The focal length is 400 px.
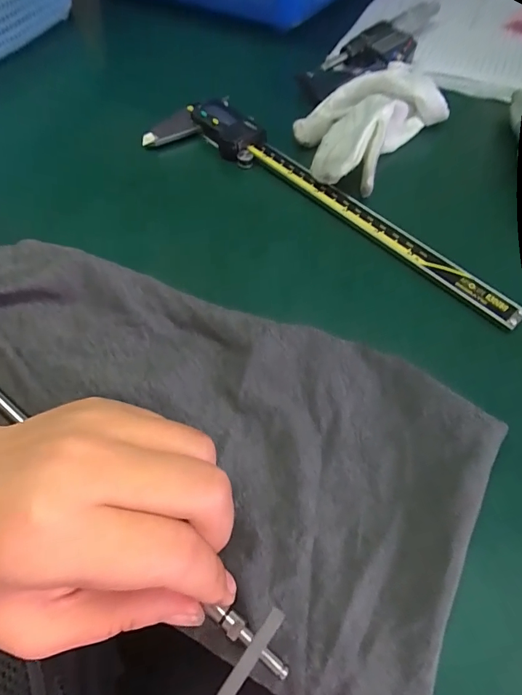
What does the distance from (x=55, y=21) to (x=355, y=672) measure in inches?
22.12

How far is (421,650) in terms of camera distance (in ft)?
0.456

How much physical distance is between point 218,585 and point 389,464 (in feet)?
0.280

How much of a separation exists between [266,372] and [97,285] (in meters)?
0.108

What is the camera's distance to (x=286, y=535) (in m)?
0.160

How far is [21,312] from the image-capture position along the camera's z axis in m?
0.222

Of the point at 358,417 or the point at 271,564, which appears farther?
the point at 358,417

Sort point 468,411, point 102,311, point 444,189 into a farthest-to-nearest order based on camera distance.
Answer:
1. point 444,189
2. point 102,311
3. point 468,411

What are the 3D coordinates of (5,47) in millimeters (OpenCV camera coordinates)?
(-234, -276, 370)

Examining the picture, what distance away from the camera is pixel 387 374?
0.627ft

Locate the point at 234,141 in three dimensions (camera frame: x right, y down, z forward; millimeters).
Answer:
(-19, -145, 283)

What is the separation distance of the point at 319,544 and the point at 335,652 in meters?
0.034

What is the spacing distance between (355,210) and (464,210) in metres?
0.185

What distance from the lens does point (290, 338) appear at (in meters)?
0.194

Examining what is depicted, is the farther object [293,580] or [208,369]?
[208,369]

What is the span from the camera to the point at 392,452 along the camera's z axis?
0.177 meters

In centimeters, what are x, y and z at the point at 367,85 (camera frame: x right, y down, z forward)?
(7.8, -19.2, 29.6)

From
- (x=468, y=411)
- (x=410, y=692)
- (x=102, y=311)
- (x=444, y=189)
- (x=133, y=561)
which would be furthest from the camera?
(x=444, y=189)

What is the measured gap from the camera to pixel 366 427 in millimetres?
183

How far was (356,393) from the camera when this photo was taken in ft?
0.619

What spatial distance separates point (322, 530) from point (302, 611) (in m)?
0.029

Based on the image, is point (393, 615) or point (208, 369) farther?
point (208, 369)

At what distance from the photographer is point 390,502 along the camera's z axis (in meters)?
0.167
